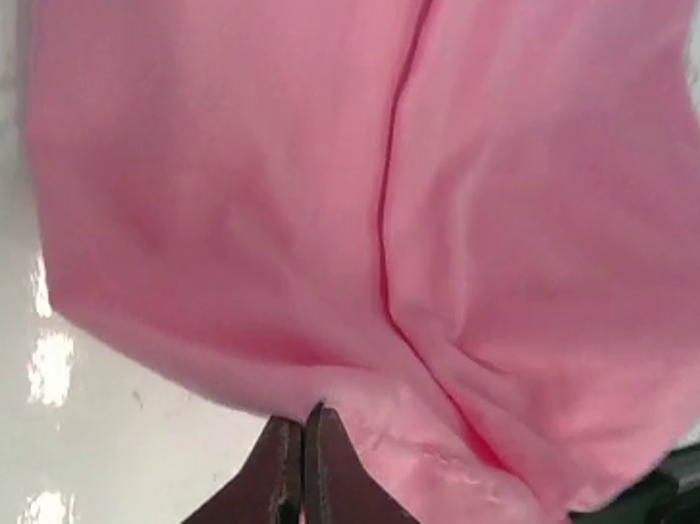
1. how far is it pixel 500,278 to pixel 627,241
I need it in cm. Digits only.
4.3
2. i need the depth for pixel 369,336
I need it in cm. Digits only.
22.5
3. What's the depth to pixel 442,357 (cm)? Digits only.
23.9
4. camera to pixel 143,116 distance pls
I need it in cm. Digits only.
18.4
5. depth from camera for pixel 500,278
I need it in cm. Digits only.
25.1
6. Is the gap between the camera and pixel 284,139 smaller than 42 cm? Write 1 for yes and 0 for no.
1
